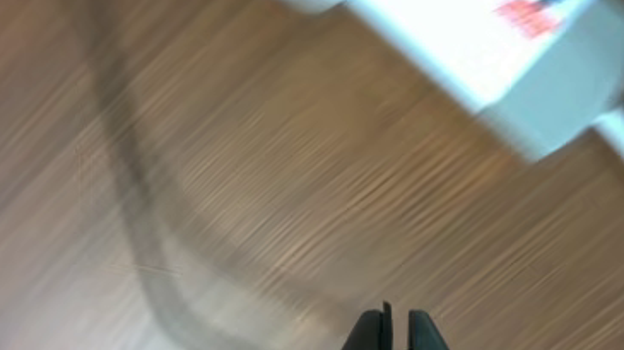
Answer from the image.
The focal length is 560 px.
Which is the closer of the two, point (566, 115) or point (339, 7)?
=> Point (566, 115)
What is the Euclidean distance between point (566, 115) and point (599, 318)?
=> ~0.087 meters
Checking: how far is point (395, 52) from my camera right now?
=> ~0.237 meters
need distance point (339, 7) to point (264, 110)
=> ~0.058 meters
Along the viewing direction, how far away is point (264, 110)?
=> ~0.258 meters
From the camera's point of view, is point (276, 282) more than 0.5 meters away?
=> No
